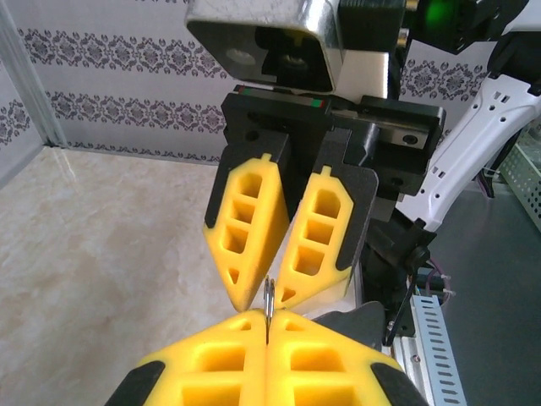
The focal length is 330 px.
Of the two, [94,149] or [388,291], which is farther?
[94,149]

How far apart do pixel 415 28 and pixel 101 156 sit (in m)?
0.726

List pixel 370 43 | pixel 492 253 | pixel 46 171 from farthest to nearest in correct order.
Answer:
pixel 46 171 > pixel 492 253 > pixel 370 43

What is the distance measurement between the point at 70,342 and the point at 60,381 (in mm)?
50

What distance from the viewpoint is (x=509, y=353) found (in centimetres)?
45.8

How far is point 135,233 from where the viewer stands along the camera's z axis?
597 mm

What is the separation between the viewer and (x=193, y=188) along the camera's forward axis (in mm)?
690

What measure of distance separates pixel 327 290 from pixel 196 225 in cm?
51.4

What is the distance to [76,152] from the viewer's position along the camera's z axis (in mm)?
768

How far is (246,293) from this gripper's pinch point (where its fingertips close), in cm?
4.0

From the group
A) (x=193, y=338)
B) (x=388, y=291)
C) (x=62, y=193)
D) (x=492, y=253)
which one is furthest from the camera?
(x=62, y=193)

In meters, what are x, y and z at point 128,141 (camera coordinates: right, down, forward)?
(-0.339, -0.160, 0.827)

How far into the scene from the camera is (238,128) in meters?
0.156

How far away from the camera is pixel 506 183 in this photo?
0.711m

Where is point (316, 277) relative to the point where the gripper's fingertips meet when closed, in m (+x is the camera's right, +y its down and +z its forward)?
(0.018, -0.008, 0.030)

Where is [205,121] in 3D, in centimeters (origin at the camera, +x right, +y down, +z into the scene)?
(-13.4, -19.2, 75.7)

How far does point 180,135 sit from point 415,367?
25.91 inches

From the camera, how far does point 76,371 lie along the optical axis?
42.5 centimetres

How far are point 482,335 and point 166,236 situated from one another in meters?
0.521

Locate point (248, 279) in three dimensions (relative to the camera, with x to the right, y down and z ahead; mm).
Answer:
(-7, 29, 133)

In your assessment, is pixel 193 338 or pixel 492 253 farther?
pixel 492 253

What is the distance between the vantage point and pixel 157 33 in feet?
2.091

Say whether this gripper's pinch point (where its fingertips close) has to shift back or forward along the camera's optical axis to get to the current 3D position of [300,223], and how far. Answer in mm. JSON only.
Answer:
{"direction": "forward", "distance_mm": 35}

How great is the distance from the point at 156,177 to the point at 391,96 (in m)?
0.615

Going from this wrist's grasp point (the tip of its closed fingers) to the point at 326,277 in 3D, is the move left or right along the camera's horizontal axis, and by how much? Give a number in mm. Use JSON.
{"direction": "right", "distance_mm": 22}

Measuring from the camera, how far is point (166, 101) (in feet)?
2.419

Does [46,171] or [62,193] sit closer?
[62,193]
